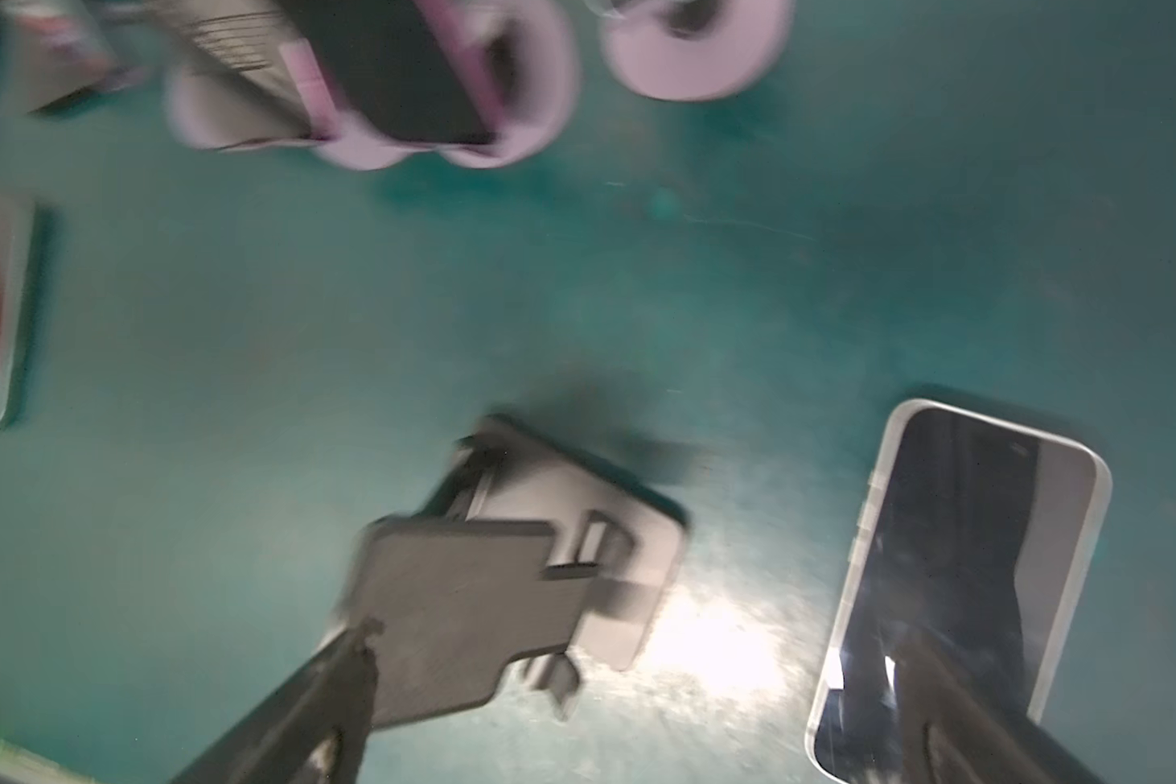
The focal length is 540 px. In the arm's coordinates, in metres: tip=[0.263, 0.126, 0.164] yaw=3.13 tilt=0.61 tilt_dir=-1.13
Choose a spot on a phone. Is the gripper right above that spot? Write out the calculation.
Phone: at (989, 497)
Going straight down, the gripper lands at: (731, 500)
Offset right in the image ≈ 0.098 m
Offset up in the image ≈ 0.006 m
Image right, in the arm's axes = (cos(yaw), sin(yaw)) = (cos(3.13), sin(3.13)) = (-1.000, 0.012)
Image up, in the arm's axes = (-sin(yaw), cos(yaw)) = (-0.012, -1.000)
Move = offset right * image right + offset up * image up = 0.098 * (-1.000, 0.012) + 0.006 * (-0.012, -1.000) = (-0.098, -0.005) m
Target = tip + move = (0.263, 0.126) + (-0.098, -0.005) = (0.165, 0.121) m
Length of the move = sqrt((-0.098)^2 + (-0.005)^2) = 0.098 m
Lined up (within 0.02 m)? 0.098 >= 0.02, so no
